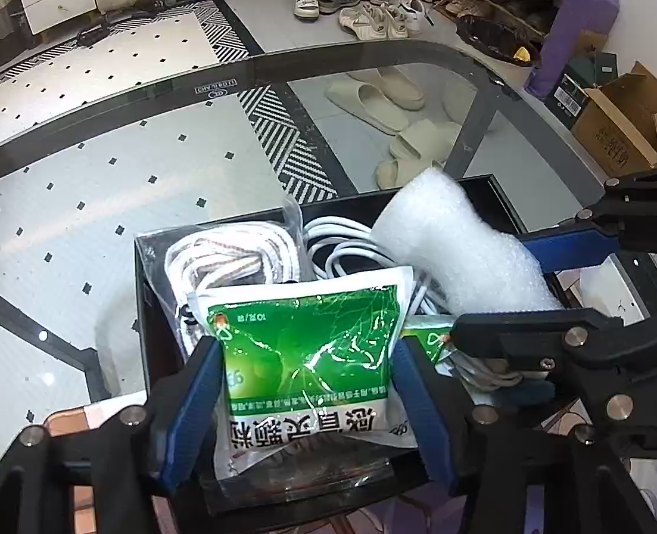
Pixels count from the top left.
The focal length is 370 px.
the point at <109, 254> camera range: 671 mm
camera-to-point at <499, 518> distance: 48 mm
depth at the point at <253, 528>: 93 mm
